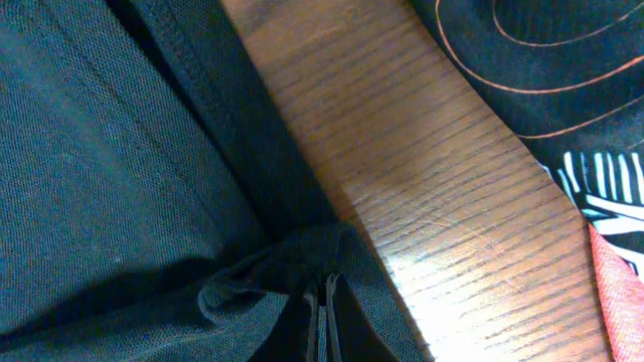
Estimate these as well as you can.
What's the depth to the T-shirt @ <101, 151>? Answer in a sentence. The T-shirt @ <101, 151> sits about 10.6 cm away.
Going by depth from the camera, is the point at <30, 326> the nearer one relative to the point at <533, 56>? (yes/no) no
Please report the distance between the lens and the point at <74, 158>. Tell me briefly. About 10.8 cm.
what is distance of the point at <416, 31> to the camera
Tell me briefly. Around 9.5 cm.
Depth reading at the point at <140, 53>? Tell me briefly. 9.9 cm.
What depth does the camera see the point at <362, 58> at? Answer in a sentence. The point at <362, 58> sits about 9.8 cm away.
what's the real distance the T-shirt @ <101, 151> to the point at <102, 184>
Tell me briefly. About 1.2 cm, straight-line.
